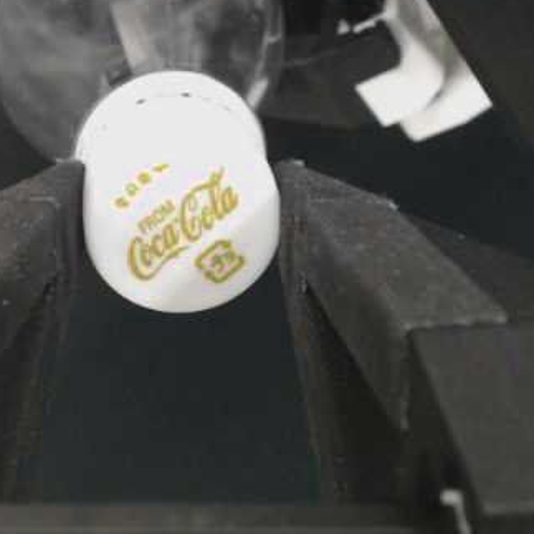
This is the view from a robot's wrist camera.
**How broad is the bottle cap at (181, 209)? Answer in m. Just the number.**
0.027

**what is distance of the bottle cap at (181, 209) to the camera
Answer in m. Just the number.**
0.154

